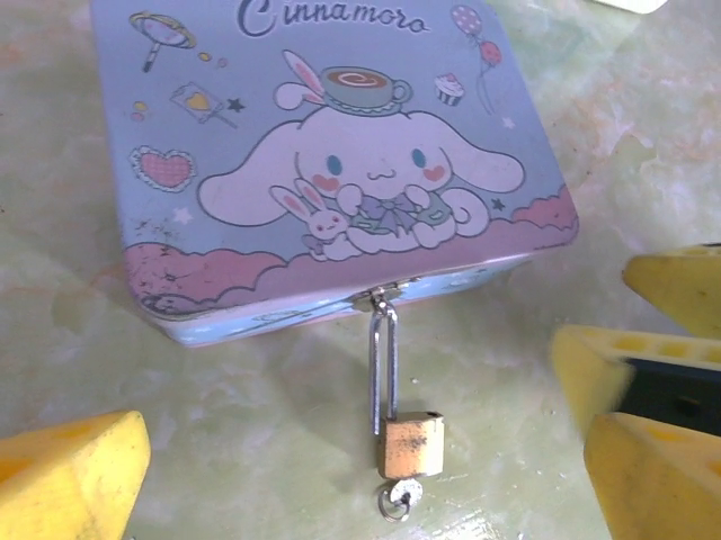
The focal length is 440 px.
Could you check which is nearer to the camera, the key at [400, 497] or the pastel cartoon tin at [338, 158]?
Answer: pastel cartoon tin
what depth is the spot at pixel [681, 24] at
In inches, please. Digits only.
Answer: 15.8
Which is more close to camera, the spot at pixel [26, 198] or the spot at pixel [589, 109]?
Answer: spot at pixel [26, 198]
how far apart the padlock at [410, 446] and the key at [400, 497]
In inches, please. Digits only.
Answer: 1.1
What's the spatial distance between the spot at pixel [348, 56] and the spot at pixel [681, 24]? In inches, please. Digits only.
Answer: 15.7
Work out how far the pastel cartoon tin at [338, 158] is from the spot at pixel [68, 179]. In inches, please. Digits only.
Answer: 5.3
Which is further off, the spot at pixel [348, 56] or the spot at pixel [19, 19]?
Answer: spot at pixel [19, 19]
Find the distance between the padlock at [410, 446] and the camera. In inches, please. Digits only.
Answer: 7.7
